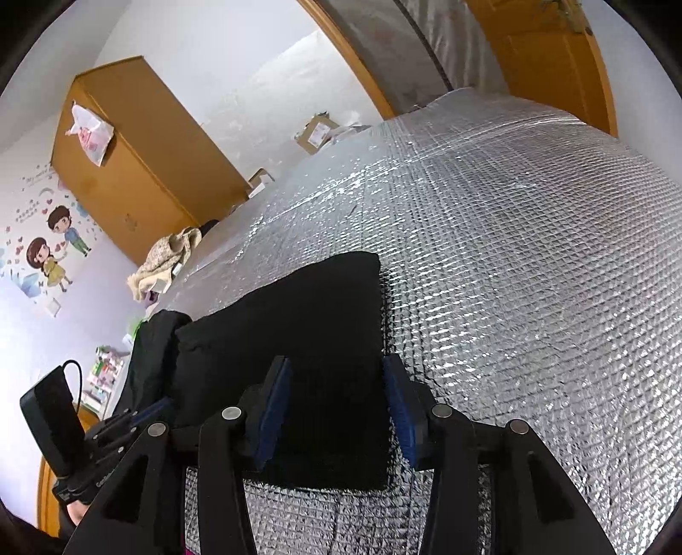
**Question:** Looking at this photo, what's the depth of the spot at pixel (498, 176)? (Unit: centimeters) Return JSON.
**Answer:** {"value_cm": 17.4}

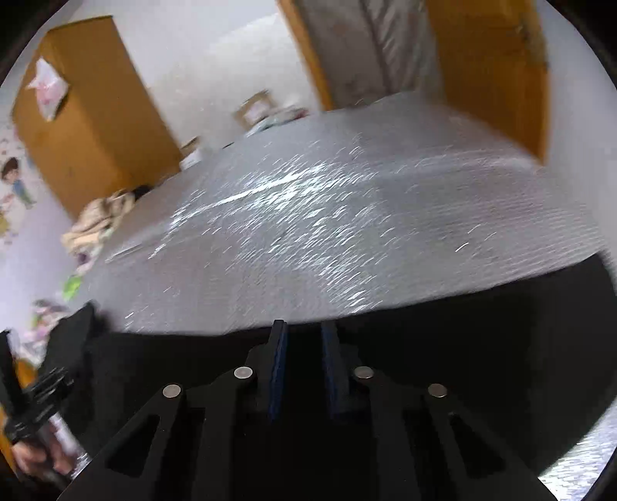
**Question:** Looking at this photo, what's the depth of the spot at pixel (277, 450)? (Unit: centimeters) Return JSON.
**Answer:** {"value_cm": 10.1}

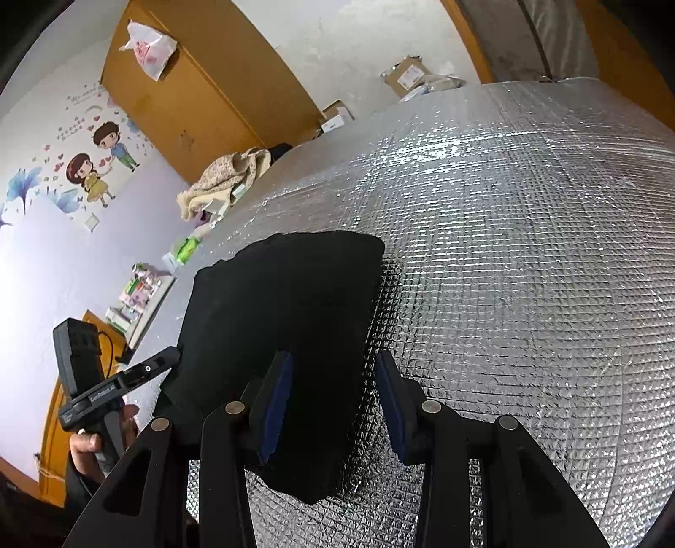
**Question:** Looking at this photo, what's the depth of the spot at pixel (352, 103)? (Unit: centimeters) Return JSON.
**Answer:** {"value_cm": 122.8}

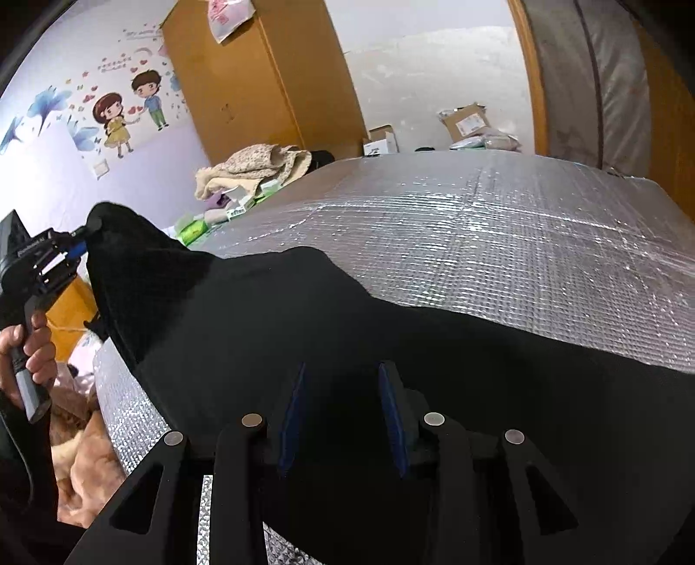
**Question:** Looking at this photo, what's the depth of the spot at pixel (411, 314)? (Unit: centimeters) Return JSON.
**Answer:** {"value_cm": 17.4}

